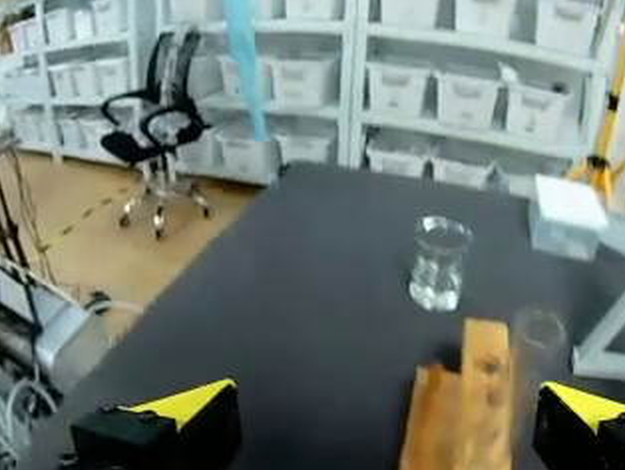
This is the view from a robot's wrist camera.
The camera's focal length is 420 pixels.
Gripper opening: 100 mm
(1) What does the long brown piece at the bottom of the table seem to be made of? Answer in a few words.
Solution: It looks like wood.
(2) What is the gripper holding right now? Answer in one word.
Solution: Nothing
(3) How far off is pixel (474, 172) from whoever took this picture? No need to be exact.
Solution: It's roughly 75in from the lens.
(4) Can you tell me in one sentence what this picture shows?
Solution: A gripper with black and yellow fingers is over a dark table with clear glassware and brown wooden pieces, with an office chair and shelves of white bins behind it.
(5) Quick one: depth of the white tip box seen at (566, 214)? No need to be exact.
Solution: Maybe 20in.
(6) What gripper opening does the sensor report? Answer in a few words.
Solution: 100 mm
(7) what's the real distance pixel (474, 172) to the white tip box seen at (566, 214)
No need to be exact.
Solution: Close to 59in.
